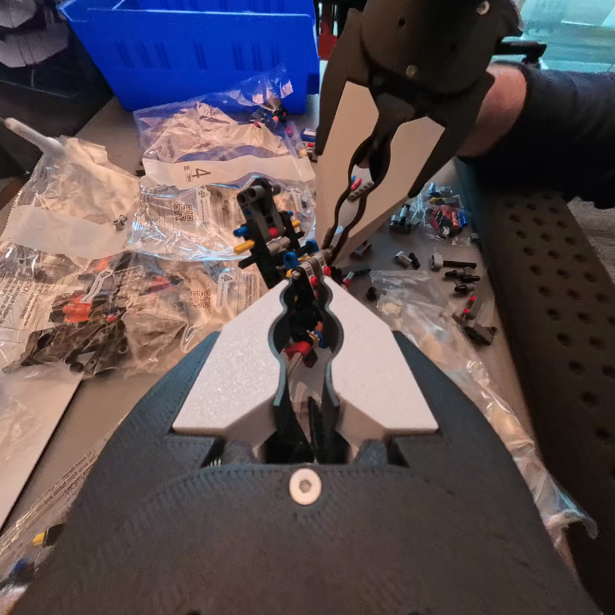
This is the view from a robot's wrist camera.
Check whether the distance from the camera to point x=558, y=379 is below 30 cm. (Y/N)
Y
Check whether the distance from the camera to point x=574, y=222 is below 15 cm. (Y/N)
N
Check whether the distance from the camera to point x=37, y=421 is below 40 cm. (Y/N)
Y
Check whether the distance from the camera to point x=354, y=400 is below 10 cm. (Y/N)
Y
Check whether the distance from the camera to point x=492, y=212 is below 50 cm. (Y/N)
Y
